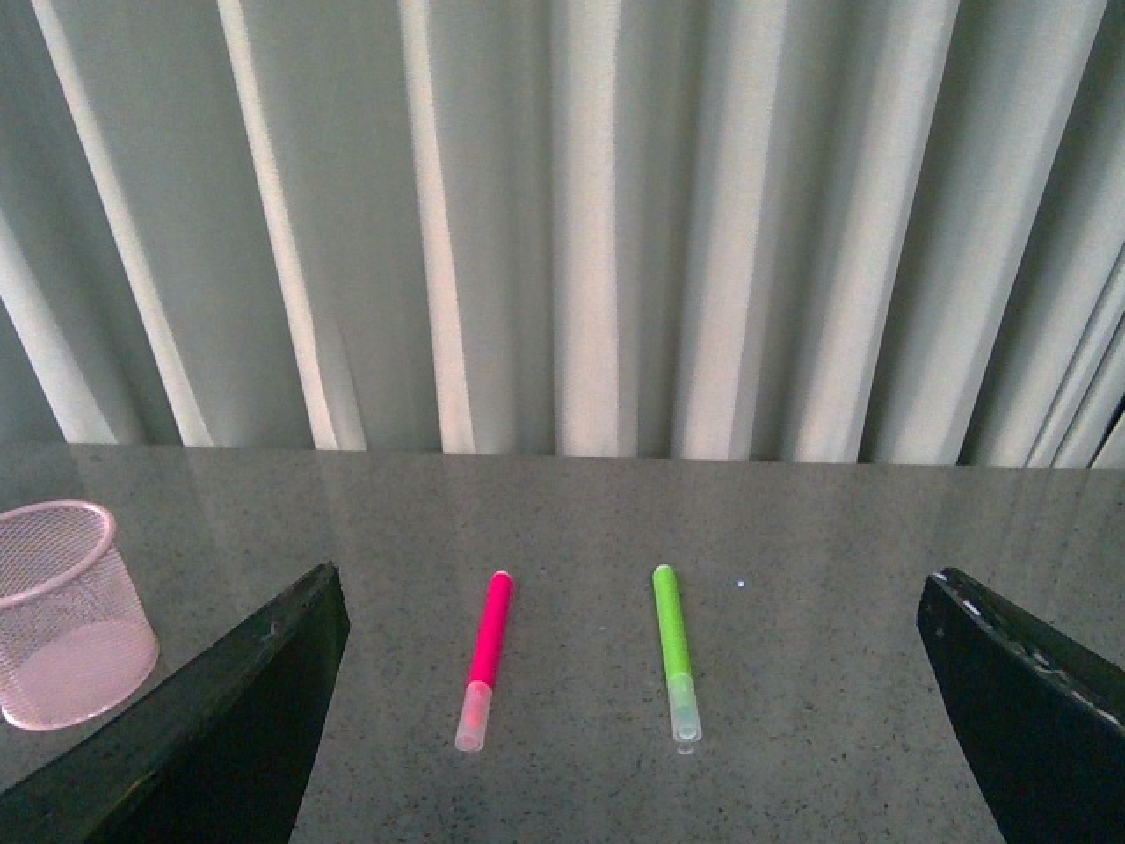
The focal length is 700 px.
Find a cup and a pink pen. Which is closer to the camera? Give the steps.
Cup: pixel (62, 616), depth ≈ 36.4 cm
Pink pen: pixel (484, 676), depth ≈ 41.3 cm
Compare the depths: 36.4 < 41.3
Closer: cup
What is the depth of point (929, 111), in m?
0.478
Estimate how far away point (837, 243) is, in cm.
55.7
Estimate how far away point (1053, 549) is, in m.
0.534
